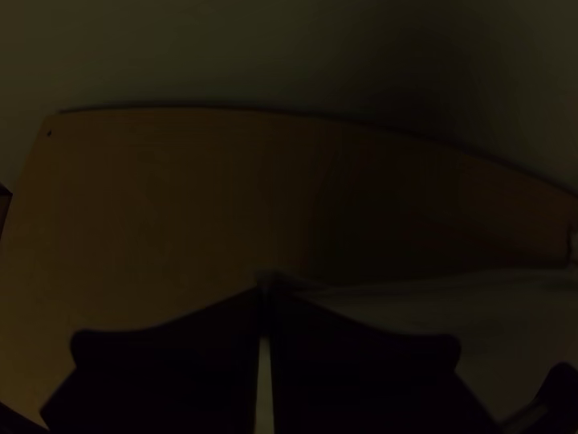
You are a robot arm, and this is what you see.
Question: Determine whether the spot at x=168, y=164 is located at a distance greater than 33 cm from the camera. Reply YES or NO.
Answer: NO

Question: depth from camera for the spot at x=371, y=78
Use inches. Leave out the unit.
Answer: 8.5

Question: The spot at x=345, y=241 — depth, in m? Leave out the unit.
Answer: 0.206

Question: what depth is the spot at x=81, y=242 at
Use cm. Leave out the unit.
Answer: 17.6

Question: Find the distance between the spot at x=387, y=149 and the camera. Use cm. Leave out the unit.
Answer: 24.3

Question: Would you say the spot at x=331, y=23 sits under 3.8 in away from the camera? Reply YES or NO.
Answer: NO

